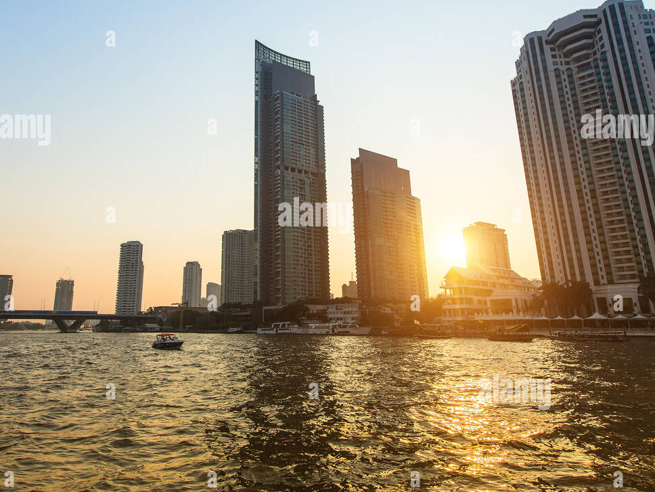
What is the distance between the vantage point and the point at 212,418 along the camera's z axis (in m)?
22.4

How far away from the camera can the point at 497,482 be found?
13.4 m

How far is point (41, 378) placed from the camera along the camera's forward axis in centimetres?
3853

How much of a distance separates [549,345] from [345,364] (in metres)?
48.9

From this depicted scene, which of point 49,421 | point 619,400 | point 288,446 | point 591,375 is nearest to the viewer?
point 288,446

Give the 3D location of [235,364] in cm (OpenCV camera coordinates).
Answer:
(-1249, 1605, 5311)

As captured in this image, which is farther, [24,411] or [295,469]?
[24,411]

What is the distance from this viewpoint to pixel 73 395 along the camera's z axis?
96.4 feet

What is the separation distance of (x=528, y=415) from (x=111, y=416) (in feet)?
78.1

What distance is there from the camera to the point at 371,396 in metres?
29.1

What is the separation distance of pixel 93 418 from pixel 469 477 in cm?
2002

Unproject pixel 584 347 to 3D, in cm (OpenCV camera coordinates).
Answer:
(4416, 1771, 6997)

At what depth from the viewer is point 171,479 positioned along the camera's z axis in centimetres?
1353

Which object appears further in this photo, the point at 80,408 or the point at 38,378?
the point at 38,378

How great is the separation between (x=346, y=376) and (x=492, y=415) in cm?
1920

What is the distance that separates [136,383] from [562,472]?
33520mm

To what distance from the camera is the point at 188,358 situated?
6230cm

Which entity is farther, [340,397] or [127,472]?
[340,397]

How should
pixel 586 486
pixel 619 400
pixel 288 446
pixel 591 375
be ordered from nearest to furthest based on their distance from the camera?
pixel 586 486 < pixel 288 446 < pixel 619 400 < pixel 591 375

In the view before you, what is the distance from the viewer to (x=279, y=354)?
68277mm

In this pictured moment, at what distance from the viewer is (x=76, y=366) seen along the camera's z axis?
49712 mm

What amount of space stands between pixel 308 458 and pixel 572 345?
78144 millimetres

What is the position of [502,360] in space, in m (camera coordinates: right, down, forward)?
(22.62, 15.01, 52.33)
